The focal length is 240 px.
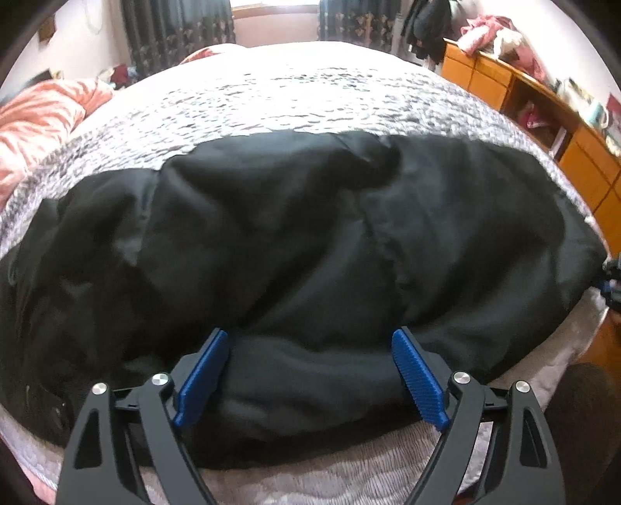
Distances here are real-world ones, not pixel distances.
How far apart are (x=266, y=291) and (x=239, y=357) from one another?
3.8 cm

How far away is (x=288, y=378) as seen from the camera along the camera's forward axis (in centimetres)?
10.5

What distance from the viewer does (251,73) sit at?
413mm

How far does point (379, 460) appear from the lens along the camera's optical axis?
0.308 ft

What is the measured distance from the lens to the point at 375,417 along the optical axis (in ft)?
0.331

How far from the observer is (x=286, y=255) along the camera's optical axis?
131mm

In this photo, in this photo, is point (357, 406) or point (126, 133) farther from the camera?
point (126, 133)

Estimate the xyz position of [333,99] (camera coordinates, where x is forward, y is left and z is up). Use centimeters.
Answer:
(30.0, -3.5, 25.0)

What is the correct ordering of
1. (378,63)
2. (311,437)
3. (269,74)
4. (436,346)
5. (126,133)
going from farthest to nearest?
(378,63) > (269,74) > (126,133) > (436,346) > (311,437)

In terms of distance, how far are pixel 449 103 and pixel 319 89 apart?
0.915 feet

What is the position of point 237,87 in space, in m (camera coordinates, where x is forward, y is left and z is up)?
(0.349, 0.139, 0.338)

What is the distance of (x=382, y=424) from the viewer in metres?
0.102

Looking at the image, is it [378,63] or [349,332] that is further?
[378,63]

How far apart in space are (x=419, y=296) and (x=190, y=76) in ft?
2.700

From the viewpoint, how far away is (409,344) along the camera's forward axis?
3.78 inches

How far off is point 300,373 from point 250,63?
2.502 feet

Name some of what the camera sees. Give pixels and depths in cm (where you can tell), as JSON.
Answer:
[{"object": "pink blanket", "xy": [35, 117]}, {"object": "grey quilted bedspread", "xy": [291, 101], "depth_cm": 29.4}]

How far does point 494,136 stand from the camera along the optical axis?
28.9cm
